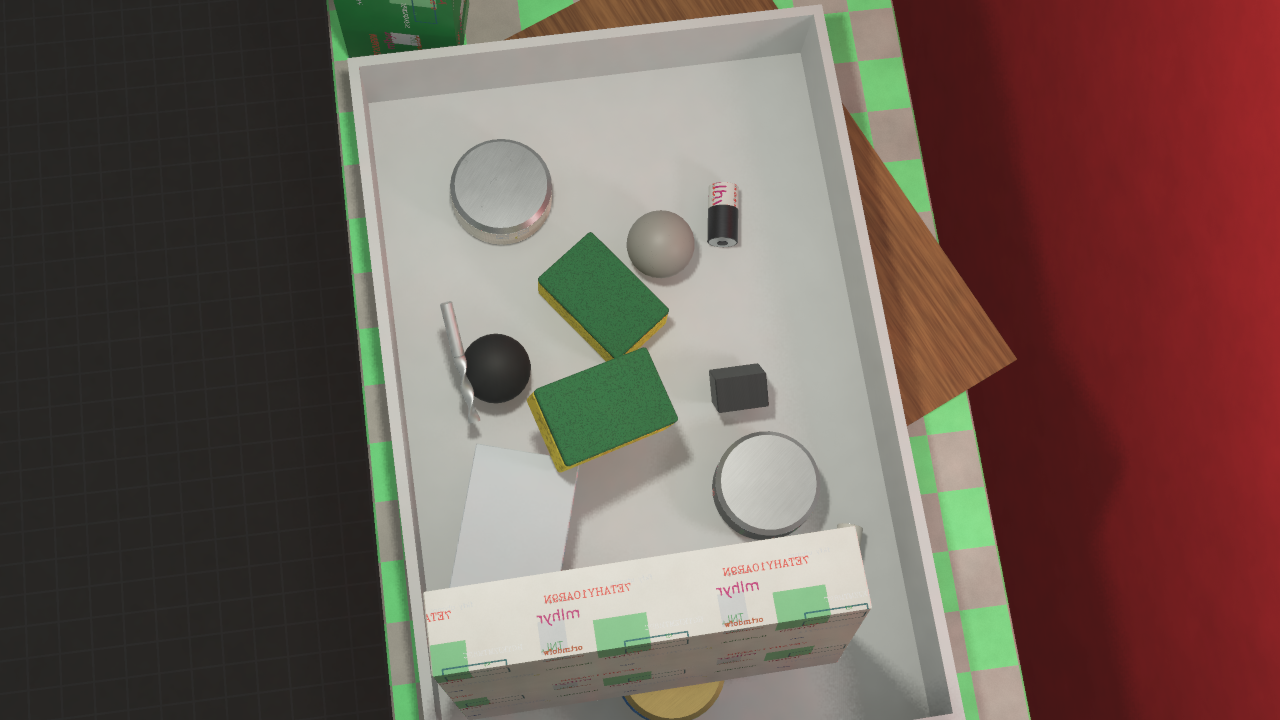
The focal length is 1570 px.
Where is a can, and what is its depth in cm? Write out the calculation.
Pixel: (501, 191)
Opposite edges: (501, 139), (501, 244)
Apparent size = 244 - 139 = 105 px
Actual size ~ 8.9 cm
Depth = focal length * actual size / apparent size = 1570 * 8.9 / 105 = 133.1 cm
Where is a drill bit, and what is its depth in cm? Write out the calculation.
Pixel: (459, 357)
Opposite edges: (445, 302), (474, 421)
Apparent size = sqrt((474 - 445)**2 + (421 - 302)**2) = 122 px
Actual size ~ 9.8 cm
Depth = focal length * actual size / apparent size = 1570 * 9.8 / 122 = 126.1 cm
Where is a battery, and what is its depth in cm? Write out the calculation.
Pixel: (723, 214)
Opposite edges: (722, 246), (723, 182)
Apparent size = sqrt((723 - 722)**2 + (246 - 182)**2) = 64 px
Actual size ~ 5.5 cm
Depth = focal length * actual size / apparent size = 1570 * 5.5 / 64 = 134.9 cm
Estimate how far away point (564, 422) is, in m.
1.193
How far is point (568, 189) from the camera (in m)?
1.347
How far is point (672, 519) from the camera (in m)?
1.278
